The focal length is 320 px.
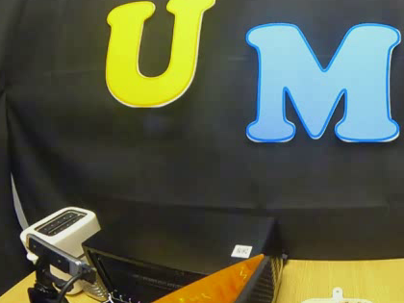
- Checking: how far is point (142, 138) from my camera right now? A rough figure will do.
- Roughly 79cm.
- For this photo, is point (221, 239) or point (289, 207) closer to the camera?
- Point (221, 239).
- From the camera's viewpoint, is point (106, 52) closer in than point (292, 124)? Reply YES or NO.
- NO.
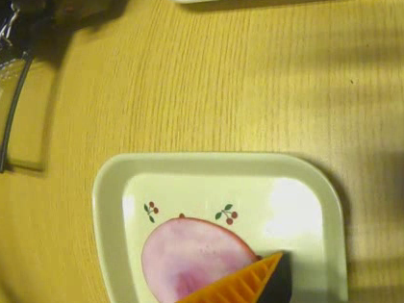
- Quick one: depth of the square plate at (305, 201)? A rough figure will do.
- Roughly 14cm.
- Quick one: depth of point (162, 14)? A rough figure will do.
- Roughly 21cm.
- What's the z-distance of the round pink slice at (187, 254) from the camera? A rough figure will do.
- Roughly 16cm.
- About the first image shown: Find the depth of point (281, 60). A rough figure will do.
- Roughly 64cm.
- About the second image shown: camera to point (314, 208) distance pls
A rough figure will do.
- Roughly 14cm.
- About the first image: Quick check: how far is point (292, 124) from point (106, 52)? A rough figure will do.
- Roughly 53cm.
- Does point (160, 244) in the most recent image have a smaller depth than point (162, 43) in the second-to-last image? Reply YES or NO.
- YES.
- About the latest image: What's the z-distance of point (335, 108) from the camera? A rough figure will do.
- Roughly 14cm.
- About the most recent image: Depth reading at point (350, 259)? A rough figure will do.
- Roughly 13cm.
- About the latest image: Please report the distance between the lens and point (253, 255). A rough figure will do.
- Roughly 15cm.
